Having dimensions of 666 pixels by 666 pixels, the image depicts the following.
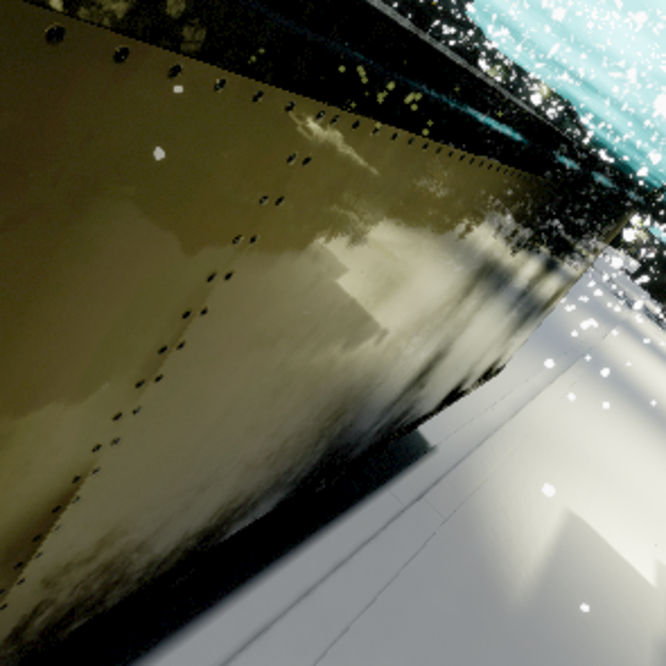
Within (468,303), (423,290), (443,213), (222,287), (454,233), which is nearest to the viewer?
(222,287)

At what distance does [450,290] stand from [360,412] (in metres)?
0.98

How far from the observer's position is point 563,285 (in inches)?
308

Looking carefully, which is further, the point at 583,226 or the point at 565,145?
the point at 583,226

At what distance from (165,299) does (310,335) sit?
1.01m

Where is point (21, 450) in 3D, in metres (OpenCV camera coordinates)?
(-0.70, 0.25, 1.72)

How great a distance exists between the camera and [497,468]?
10005mm

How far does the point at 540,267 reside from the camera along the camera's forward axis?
5661 mm

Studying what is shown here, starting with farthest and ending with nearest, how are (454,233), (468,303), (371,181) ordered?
(468,303), (454,233), (371,181)

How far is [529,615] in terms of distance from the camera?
24.5ft

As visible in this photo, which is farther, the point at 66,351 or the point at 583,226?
the point at 583,226

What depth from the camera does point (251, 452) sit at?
3201 millimetres

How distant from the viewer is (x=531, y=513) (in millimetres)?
9520

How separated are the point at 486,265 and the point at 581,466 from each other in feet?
30.9

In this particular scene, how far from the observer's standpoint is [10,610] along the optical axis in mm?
2423

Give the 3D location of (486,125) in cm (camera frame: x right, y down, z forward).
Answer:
(52, -71, 236)

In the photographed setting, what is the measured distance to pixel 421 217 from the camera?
2.61 metres

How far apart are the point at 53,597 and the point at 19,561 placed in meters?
0.52

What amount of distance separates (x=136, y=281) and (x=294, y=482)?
3.00 m

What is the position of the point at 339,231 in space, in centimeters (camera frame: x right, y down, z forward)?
(2, -31, 214)

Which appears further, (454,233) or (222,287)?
(454,233)

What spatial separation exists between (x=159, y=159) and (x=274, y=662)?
169 inches

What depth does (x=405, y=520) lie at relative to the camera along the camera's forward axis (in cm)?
731
